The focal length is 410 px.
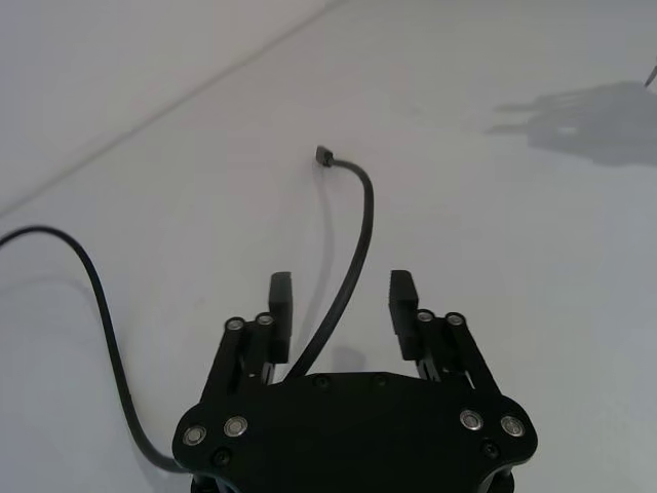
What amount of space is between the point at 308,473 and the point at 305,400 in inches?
0.84

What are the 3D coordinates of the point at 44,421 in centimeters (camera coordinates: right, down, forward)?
(-15.9, 9.7, 22.4)

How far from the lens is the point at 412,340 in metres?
0.15

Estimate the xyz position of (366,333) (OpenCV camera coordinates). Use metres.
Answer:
(0.022, 0.048, 0.228)

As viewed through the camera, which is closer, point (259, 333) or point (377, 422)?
point (377, 422)

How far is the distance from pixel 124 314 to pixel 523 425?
25.0cm

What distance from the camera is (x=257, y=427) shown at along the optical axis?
10.0cm

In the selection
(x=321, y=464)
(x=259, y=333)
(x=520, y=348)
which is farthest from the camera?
(x=520, y=348)

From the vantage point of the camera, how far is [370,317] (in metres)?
0.23

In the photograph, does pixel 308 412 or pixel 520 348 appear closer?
pixel 308 412

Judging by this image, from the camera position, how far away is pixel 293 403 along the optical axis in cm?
10.7

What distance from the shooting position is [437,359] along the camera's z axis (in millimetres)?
134

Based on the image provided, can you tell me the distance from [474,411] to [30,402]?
0.829ft

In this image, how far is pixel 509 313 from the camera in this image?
0.22 m

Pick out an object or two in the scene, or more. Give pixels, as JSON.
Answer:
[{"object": "black data cable", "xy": [368, 217]}]

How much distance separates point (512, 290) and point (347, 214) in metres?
0.13

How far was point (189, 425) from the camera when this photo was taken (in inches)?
4.00

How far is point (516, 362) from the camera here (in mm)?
201
